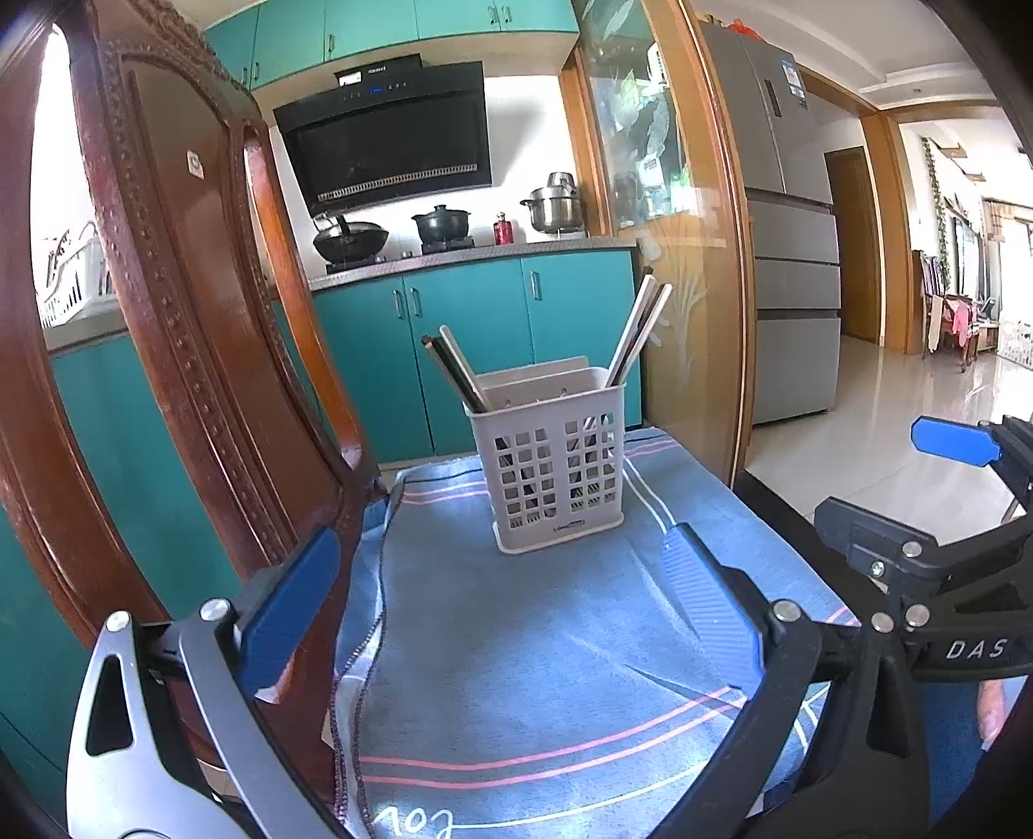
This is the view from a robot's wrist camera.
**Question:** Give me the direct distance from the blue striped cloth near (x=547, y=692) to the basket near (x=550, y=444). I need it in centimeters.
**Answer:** 20.6 centimeters.

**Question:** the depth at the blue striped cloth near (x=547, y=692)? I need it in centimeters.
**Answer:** 22.4 centimeters.

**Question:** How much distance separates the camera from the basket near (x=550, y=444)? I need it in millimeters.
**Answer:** 346 millimeters.

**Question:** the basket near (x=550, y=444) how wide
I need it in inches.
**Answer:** 5.2 inches.

